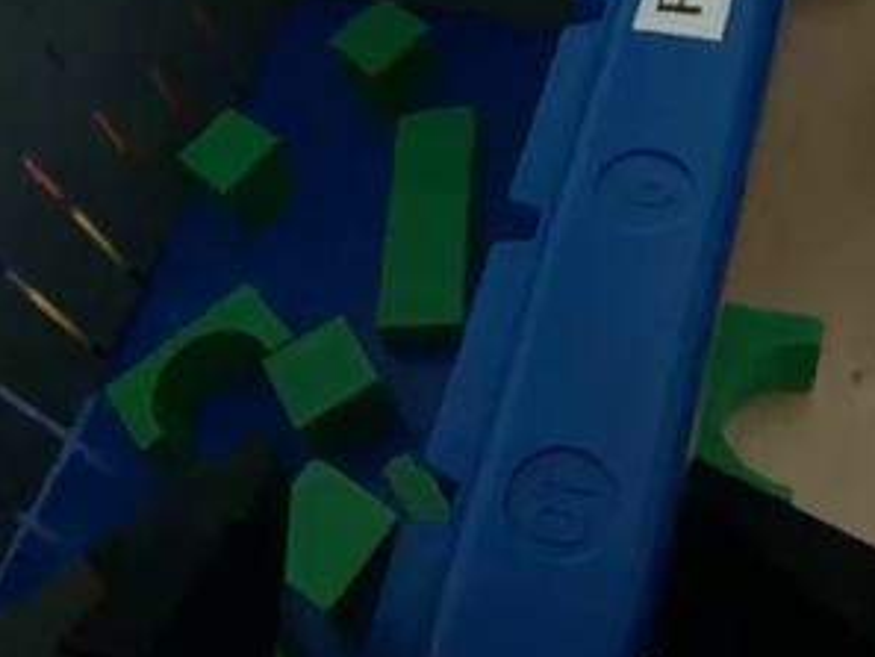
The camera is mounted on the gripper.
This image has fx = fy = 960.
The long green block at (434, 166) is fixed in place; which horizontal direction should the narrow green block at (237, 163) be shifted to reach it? right
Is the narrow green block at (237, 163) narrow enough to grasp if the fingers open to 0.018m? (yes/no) no
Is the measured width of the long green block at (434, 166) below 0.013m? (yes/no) no
